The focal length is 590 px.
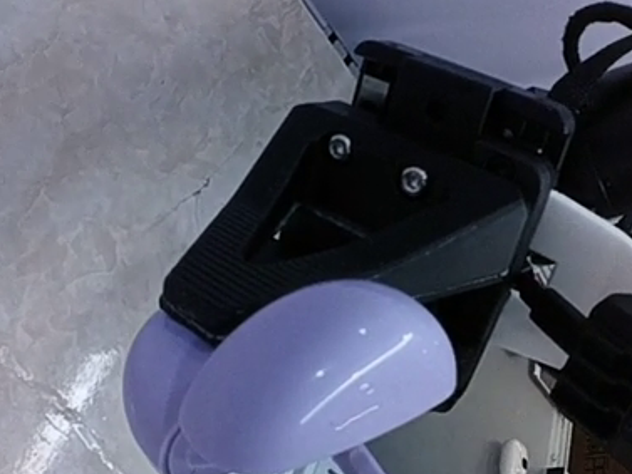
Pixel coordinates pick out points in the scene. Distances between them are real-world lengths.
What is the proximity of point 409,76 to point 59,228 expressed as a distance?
0.769 feet

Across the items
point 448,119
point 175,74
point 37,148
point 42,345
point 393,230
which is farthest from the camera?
point 175,74

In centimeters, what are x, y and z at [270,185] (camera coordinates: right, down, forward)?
(-1.0, -1.1, 12.5)

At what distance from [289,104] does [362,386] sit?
43.8cm

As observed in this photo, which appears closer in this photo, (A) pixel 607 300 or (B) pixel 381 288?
(B) pixel 381 288

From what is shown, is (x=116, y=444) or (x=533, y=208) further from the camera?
(x=116, y=444)

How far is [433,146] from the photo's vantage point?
0.14 metres

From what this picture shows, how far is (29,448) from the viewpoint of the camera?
10.35 inches

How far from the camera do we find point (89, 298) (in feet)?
1.03

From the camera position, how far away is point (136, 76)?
0.37m

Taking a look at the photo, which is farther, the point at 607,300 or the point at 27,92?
the point at 27,92

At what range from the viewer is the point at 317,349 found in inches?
2.92

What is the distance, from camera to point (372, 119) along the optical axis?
150 mm

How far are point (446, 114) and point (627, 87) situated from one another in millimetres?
93

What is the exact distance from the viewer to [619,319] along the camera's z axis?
4.72 inches

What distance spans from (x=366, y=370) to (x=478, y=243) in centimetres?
5.4

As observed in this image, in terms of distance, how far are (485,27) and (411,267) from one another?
21.50 inches

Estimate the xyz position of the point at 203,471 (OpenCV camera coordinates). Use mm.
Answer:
(-18, 36, 86)

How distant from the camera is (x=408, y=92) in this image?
0.15 m

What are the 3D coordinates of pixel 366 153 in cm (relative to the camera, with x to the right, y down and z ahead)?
(1.2, -1.9, 13.6)

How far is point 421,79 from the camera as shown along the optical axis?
145mm

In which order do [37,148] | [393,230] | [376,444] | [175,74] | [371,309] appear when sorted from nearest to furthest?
[371,309], [393,230], [37,148], [175,74], [376,444]

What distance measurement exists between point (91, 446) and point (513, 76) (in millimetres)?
546
